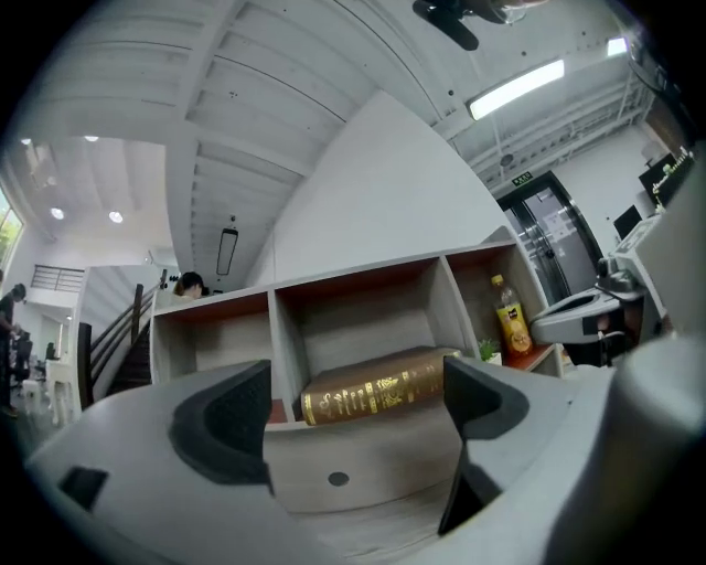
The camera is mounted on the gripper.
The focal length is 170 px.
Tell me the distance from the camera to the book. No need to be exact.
about 18 cm

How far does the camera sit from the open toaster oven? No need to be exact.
I can't spot any open toaster oven.

